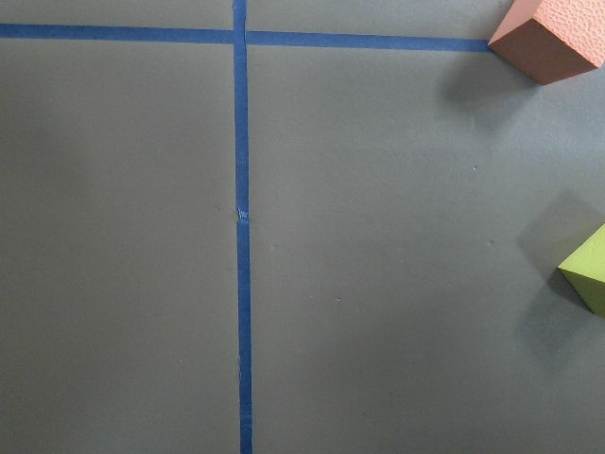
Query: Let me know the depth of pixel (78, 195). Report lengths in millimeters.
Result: 327 mm.
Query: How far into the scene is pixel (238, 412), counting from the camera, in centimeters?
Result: 35.9 cm.
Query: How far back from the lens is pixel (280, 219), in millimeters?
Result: 346 mm.
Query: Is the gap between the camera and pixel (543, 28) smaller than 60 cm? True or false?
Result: True.
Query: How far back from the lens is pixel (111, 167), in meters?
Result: 0.327 m.
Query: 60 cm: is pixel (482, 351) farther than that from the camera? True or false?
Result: False.
